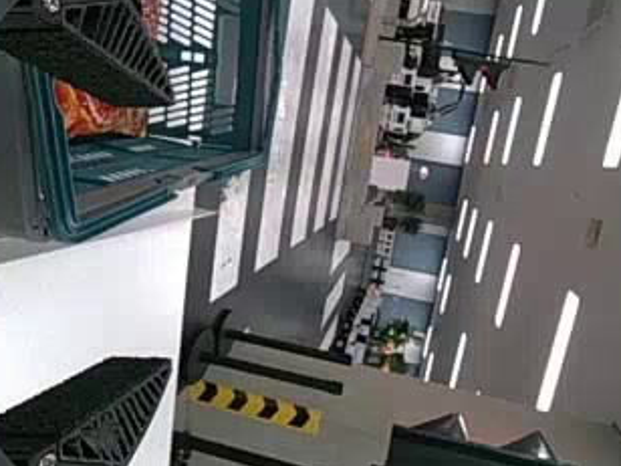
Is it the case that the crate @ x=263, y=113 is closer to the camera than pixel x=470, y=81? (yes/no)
yes
